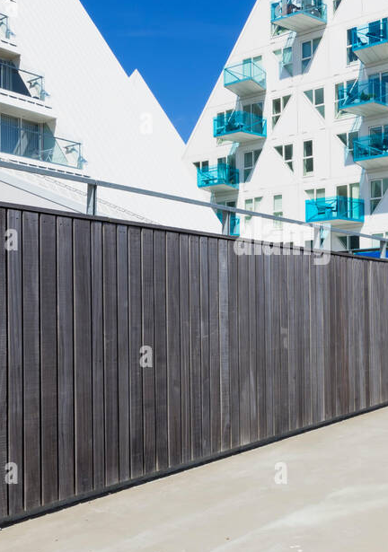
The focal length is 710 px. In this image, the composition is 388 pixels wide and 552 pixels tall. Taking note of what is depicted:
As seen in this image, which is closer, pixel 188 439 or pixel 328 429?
pixel 188 439

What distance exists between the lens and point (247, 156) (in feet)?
122

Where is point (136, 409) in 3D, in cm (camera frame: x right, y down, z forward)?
(-53, 127, 679)

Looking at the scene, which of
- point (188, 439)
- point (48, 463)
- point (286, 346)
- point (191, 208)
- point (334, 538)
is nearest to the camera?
point (334, 538)

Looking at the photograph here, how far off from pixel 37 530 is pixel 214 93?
36632 millimetres

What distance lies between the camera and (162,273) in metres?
7.14

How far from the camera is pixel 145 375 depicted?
691cm

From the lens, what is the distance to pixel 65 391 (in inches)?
244

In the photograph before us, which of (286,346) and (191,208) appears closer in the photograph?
(286,346)

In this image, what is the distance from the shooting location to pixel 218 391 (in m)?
7.70

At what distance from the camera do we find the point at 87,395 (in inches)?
251

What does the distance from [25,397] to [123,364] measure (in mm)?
1070

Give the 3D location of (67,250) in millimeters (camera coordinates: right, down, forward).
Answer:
(-1083, -217, 6350)

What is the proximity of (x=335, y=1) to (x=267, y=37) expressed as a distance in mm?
4727

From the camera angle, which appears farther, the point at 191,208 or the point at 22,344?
the point at 191,208

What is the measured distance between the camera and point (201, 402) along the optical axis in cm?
749

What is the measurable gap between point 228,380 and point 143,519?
2364 mm

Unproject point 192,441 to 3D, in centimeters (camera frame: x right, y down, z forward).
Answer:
(0, 171, 737)

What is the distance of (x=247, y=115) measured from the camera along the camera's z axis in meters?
35.7

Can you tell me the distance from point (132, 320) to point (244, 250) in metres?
1.89

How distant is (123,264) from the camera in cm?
680

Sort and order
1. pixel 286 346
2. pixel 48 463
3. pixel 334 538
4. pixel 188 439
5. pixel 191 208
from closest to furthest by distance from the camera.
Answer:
pixel 334 538 → pixel 48 463 → pixel 188 439 → pixel 286 346 → pixel 191 208

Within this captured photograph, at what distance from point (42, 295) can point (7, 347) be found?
1.79 ft
